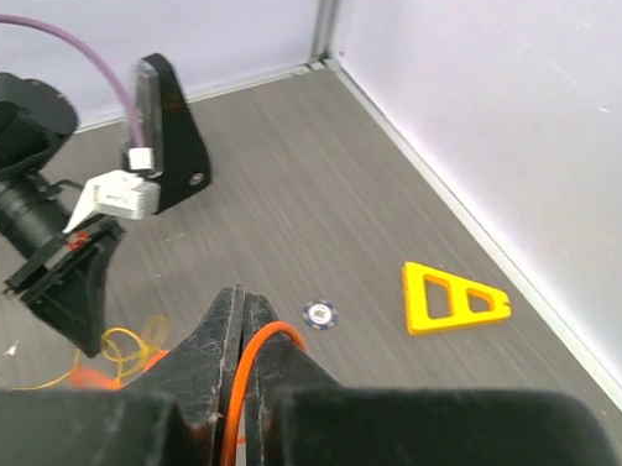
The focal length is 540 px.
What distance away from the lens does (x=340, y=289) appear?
26.93 inches

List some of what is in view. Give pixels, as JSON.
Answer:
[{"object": "orange cable", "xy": [272, 328]}]

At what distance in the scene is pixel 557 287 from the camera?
70.6cm

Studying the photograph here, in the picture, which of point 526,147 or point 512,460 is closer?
point 512,460

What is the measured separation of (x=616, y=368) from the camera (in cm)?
66.3

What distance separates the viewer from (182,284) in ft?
2.146

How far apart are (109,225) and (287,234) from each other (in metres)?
0.314

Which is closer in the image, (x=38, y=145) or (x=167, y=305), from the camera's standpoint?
(x=38, y=145)

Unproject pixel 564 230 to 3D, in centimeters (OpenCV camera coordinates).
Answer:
(29.9, -0.2, 67.0)

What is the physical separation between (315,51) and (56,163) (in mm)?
510

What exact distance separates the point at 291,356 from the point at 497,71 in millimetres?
670

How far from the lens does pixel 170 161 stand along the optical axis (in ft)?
2.200

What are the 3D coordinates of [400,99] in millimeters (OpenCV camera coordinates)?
(137, -210, 867)

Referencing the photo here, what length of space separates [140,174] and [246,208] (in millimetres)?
296

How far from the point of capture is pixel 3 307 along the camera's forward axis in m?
0.600

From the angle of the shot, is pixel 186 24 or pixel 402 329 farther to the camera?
pixel 186 24

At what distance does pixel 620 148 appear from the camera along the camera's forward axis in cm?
58.1

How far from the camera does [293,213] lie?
2.453 feet
